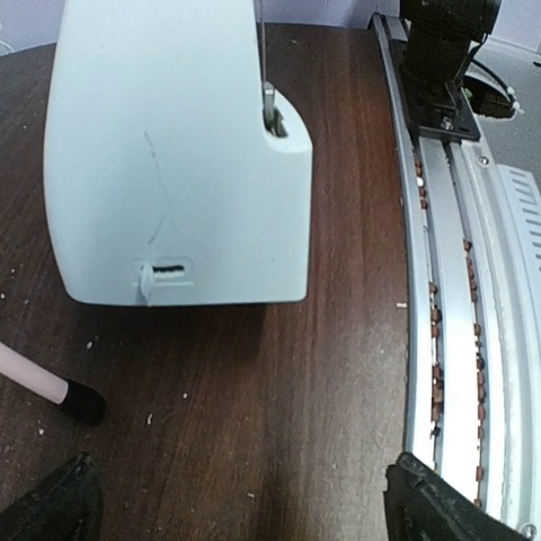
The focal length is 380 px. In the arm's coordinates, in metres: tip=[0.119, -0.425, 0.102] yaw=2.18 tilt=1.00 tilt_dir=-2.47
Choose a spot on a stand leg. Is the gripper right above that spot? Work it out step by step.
Stand leg: at (76, 399)
Where the gripper would land: (258, 488)
Error right in the picture ≈ -0.092 m
Error up in the picture ≈ 0.039 m
Picture right, in the arm's axes = (cos(yaw), sin(yaw)) = (cos(2.18), sin(2.18)) = (-0.572, 0.820)
Picture up, in the arm's axes = (-sin(yaw), cos(yaw)) = (-0.820, -0.572)
Move = error right × picture right + error up × picture up = -0.092 × (-0.572, 0.820) + 0.039 × (-0.820, -0.572) = (0.021, -0.098) m
New position = tip + move = (0.119, -0.425) + (0.021, -0.098) = (0.140, -0.523) m
Length of the move = √(0.021² + (-0.098)²) = 0.100 m
Lined up (within 0.02 m)? 0.100 ≥ 0.02, so no
